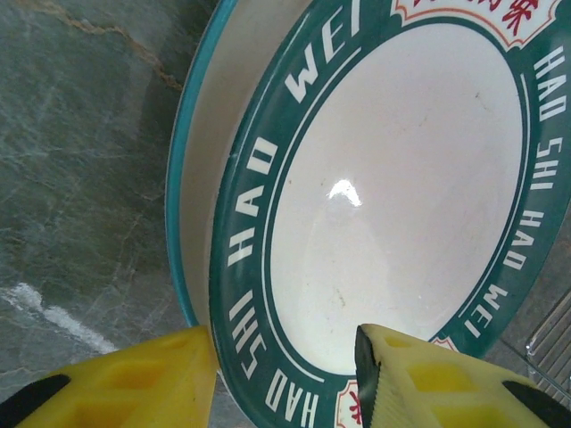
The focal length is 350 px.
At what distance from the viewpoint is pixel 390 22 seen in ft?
0.324

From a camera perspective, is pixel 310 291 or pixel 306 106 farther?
pixel 310 291

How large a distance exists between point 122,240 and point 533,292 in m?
0.294

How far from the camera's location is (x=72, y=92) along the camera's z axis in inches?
3.33

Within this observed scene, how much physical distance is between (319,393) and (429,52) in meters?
0.122

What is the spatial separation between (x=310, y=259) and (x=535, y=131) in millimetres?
119

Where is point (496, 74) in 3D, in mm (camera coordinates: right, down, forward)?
(82, -54, 132)

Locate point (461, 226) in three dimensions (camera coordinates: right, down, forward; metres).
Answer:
(0.082, 0.005, 0.158)

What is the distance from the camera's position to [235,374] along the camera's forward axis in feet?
0.311

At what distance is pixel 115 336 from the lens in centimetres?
11.0

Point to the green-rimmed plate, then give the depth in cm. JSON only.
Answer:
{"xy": [393, 196], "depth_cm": 13.1}

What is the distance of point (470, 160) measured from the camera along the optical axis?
14.6cm

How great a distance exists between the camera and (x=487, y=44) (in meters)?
0.123

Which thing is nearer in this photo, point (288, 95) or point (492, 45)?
point (288, 95)

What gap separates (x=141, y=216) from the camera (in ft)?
0.336

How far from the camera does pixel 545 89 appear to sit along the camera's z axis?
0.464 feet

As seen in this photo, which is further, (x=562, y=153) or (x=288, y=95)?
(x=562, y=153)

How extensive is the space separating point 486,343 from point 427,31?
5.98 inches
